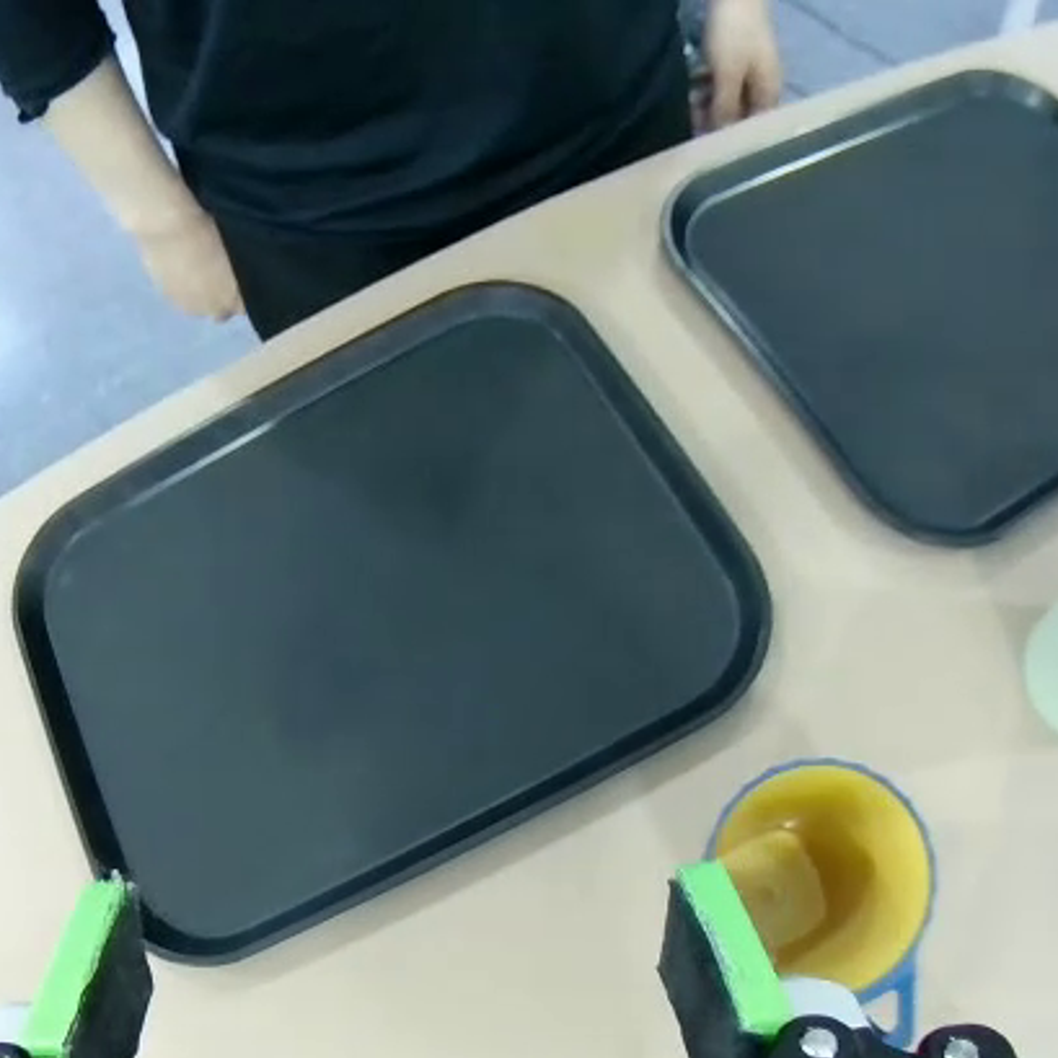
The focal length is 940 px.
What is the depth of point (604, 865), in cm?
39.6
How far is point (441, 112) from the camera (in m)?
0.478
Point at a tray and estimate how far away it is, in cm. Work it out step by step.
Position in the image: (420, 593)
Edges: (63, 777), (681, 453)
Span in pixels = sqrt((681 - 63)^2 + (777 - 453)^2) = 698 px
Real span ≈ 34.4 cm
Depth = focal length * real span / span in pixels = 940 * 34.4 / 698 = 46.3 cm
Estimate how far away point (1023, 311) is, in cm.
42.3
